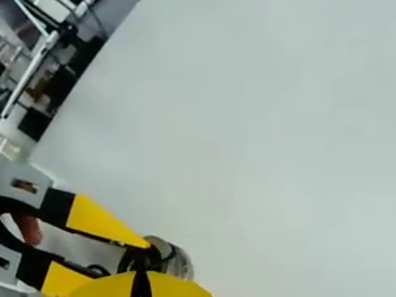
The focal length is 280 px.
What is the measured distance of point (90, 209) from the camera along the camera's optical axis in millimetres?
139

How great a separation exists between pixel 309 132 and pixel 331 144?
16 mm

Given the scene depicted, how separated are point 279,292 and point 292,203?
0.043m

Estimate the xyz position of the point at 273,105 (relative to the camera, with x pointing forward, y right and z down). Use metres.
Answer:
(0.168, 0.048, -0.026)

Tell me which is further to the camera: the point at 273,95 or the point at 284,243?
the point at 273,95

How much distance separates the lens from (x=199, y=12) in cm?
33.2

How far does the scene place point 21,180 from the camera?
0.143 meters

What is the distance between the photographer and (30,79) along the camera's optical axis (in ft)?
1.927

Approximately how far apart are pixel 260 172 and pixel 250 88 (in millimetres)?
69

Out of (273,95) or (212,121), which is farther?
(212,121)

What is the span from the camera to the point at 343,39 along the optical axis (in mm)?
155

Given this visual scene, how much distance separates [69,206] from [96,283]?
69 millimetres

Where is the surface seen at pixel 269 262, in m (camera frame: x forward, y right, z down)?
(0.116, 0.035, 0.052)

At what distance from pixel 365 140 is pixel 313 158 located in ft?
0.096

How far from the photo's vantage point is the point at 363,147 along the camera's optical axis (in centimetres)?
11.5

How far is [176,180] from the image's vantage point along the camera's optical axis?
0.187 m

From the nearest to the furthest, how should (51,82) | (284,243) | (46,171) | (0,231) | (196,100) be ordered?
(284,243) < (0,231) < (196,100) < (46,171) < (51,82)

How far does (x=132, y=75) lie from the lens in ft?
1.147

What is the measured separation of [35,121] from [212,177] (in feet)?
12.595

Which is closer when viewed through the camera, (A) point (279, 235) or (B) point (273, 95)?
(A) point (279, 235)

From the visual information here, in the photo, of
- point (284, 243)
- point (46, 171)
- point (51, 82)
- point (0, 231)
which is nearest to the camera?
point (284, 243)

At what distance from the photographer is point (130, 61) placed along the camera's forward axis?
1.294ft

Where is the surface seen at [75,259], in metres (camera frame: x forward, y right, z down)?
(0.204, -0.100, 0.098)
